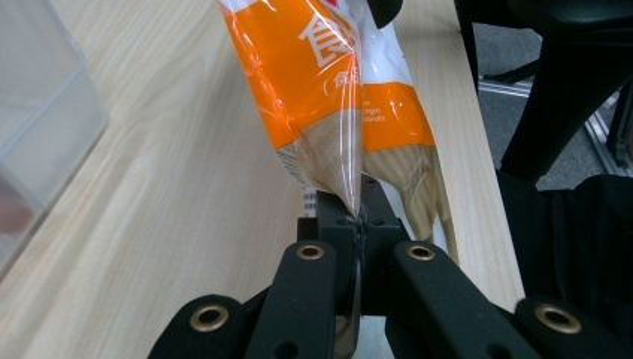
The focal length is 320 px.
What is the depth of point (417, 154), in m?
0.14
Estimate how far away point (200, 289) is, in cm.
16.5
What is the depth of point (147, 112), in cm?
23.4
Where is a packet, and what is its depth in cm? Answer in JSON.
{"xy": [296, 38], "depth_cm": 11.2}
